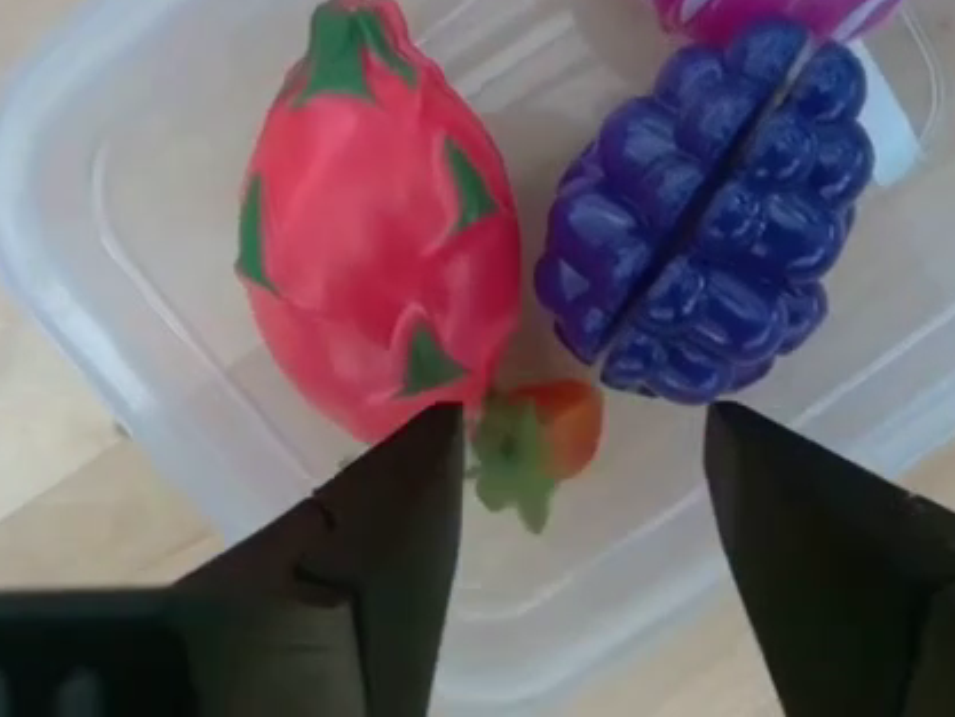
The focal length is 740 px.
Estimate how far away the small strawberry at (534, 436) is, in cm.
16.2
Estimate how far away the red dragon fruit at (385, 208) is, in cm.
11.2
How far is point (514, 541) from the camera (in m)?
0.169
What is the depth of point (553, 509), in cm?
16.8
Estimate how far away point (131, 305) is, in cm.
15.4
